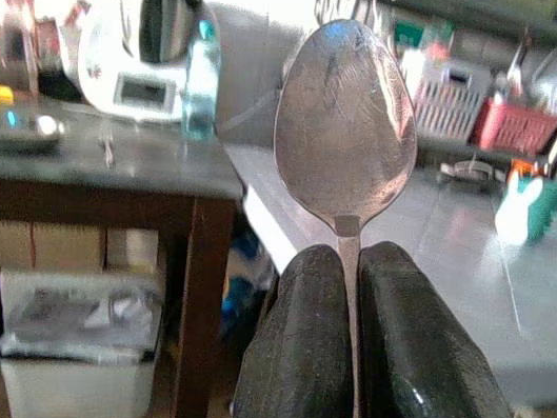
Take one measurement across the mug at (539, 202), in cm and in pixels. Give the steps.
Real size ≈ 9.7 cm
Edge pixels: (525, 241), (548, 180)
Size in pixels = √((548 − 525)² + (241 − 180)²) = 65 px
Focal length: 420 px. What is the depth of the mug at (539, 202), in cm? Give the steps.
Distance = focal length × real size / size in pixels = 420 × 9.7 / 65 = 62.7 cm
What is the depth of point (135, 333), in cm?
99.1
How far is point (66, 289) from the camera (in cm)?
108.2
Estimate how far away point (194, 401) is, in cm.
83.5
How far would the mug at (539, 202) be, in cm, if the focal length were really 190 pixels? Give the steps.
Distance = focal length × real size / size in pixels = 190 × 9.7 / 65 = 28.4 cm
